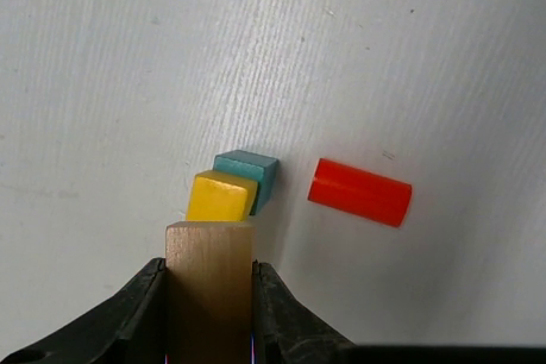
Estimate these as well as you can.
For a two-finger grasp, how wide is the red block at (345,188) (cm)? 2.2 cm
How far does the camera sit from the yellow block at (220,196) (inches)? 7.9 in
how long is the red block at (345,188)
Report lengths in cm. 4.9 cm
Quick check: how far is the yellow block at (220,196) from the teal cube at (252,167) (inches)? 1.2 in
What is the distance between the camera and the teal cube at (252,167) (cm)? 22.3 cm
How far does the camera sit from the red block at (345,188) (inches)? 9.5 in
